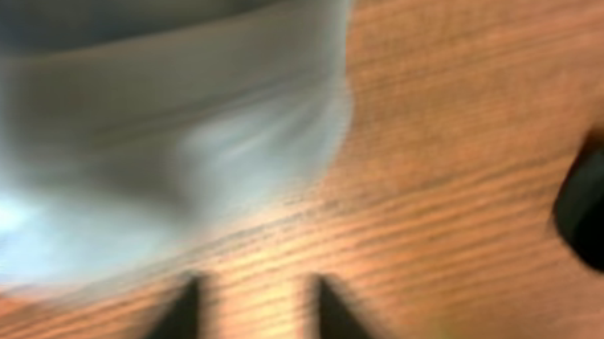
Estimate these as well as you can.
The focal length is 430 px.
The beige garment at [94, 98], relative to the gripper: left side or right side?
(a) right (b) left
b
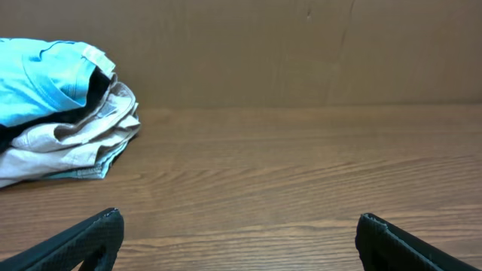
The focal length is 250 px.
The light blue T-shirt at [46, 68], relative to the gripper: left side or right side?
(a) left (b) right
a
